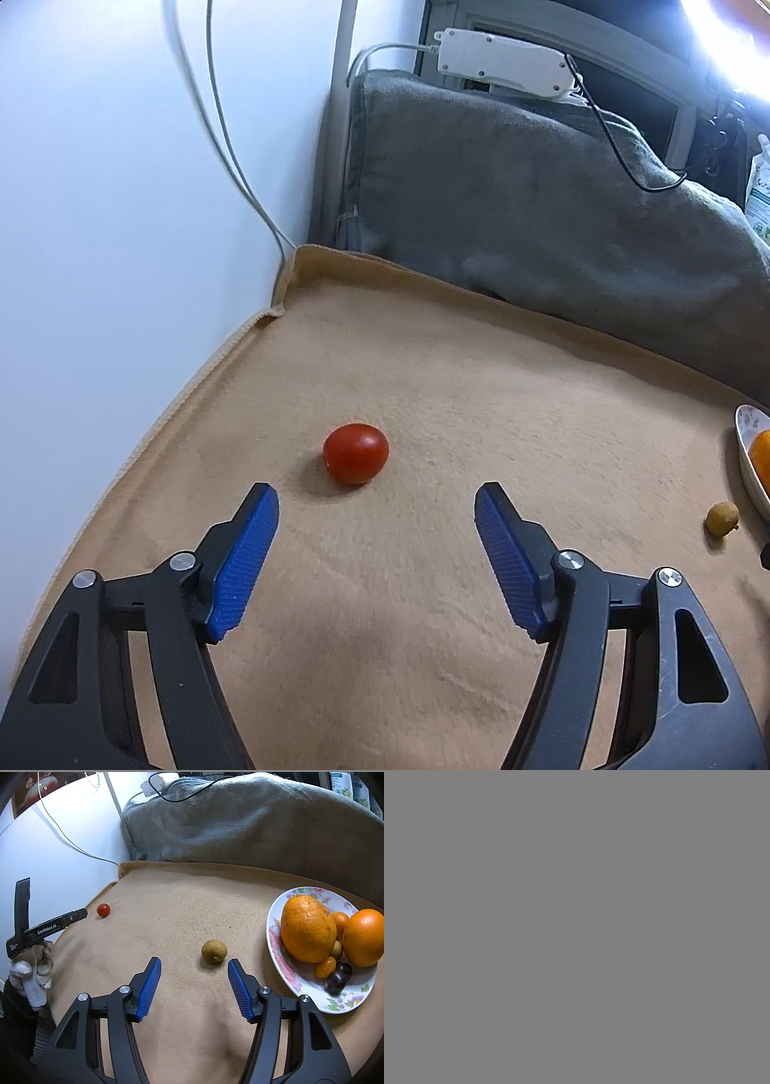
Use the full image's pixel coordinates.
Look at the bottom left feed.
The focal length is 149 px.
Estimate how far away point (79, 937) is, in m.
0.274
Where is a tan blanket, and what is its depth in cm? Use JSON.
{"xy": [167, 906], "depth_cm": 26.0}
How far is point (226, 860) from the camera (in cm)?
26.5
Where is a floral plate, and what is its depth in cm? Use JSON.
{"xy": [300, 983], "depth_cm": 10.5}
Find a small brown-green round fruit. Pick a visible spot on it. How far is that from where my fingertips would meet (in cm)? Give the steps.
Where the fingertips would meet: at (194, 964), depth ~ 12.9 cm
Small brown-green round fruit: at (214, 951), depth ~ 15.4 cm
Forward = object depth - fingertip depth = 15.4 - 12.9 = 2.5 cm
Right of the fingertips ~ 2.1 cm
Down from the fingertips ~ -0.7 cm
Straight-line distance = sqrt(forward**2 + right**2 + down**2) = sqrt(2.5**2 + 2.1**2 + (-0.7)**2) = 3.3 cm
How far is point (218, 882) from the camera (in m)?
0.268
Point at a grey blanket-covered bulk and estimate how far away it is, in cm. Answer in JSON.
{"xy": [240, 825], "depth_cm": 19.7}
